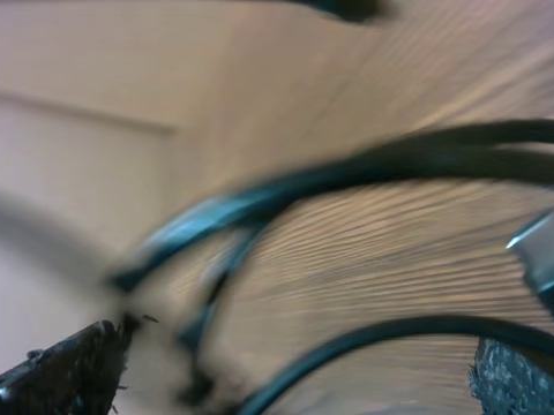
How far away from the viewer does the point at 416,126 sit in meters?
0.221

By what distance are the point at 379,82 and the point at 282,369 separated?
0.264 meters

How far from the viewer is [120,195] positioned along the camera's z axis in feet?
2.951

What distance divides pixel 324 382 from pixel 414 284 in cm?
12.4

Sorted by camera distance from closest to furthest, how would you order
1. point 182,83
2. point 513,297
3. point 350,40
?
point 513,297 < point 350,40 < point 182,83

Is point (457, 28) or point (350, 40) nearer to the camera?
point (457, 28)

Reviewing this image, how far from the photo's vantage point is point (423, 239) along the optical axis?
21.1 centimetres

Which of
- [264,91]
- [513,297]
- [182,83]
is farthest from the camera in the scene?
[182,83]

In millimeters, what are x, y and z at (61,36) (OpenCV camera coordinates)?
(-355, -284, 642)

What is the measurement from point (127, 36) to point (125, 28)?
0.018m

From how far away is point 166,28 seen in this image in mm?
633

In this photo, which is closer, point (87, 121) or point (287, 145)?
point (287, 145)

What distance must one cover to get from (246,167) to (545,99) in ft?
1.144

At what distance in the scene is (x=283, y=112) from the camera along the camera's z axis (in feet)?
1.260

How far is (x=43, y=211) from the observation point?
0.811 metres

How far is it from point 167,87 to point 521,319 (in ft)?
2.500

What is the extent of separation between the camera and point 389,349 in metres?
0.229

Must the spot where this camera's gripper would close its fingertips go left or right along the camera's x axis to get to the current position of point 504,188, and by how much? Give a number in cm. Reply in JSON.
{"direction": "right", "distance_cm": 10.1}

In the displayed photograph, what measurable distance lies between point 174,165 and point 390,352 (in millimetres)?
719

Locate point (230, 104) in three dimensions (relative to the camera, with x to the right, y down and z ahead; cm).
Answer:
(-6.5, -14.8, 54.1)

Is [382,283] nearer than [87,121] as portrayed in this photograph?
Yes

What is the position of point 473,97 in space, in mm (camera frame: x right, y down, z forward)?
(103, -57, 187)

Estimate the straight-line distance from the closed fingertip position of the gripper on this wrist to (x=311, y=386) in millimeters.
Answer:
240

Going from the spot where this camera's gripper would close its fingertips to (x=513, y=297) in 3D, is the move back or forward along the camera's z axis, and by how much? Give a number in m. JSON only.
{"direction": "forward", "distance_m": 0.067}

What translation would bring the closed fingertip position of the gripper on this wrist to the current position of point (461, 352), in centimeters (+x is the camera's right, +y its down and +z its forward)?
(8.7, 3.9, 8.9)

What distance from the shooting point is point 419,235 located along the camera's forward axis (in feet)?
0.700

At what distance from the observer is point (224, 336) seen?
1.616 feet
